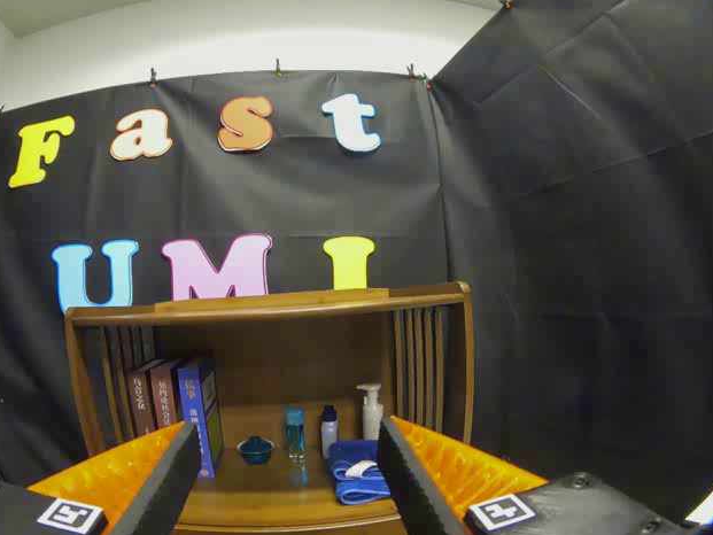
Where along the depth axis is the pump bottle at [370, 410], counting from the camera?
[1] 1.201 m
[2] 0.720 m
[2] 0.720 m
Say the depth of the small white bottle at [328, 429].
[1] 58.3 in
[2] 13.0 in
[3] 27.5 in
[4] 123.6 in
[3] 27.5 in
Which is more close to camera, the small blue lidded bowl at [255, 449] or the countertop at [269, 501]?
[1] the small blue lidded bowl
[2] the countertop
[2] the countertop
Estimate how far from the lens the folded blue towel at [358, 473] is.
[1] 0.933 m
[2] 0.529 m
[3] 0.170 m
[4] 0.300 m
[2] 0.529 m
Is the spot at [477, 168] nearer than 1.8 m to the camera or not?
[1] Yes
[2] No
[1] Yes
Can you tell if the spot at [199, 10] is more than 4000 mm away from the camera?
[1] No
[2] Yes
[1] No
